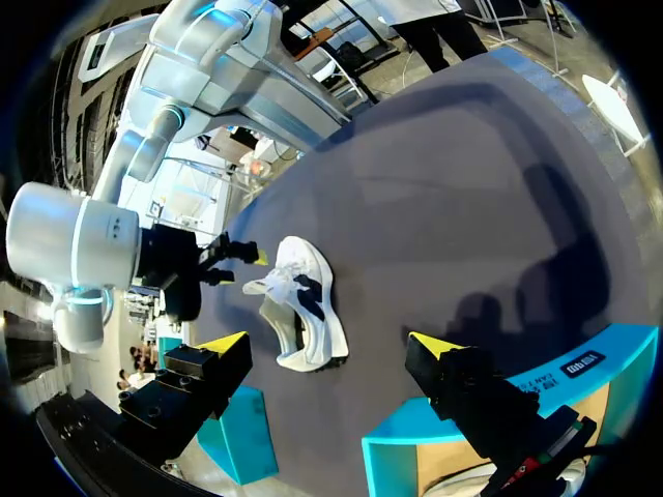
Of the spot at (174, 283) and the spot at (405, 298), the spot at (174, 283) is higher.
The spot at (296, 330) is 0.051m above the table.
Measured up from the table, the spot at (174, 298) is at 0.288m.
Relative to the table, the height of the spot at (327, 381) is 0.000m.
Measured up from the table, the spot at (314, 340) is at 0.068m.
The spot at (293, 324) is 0.056m above the table.
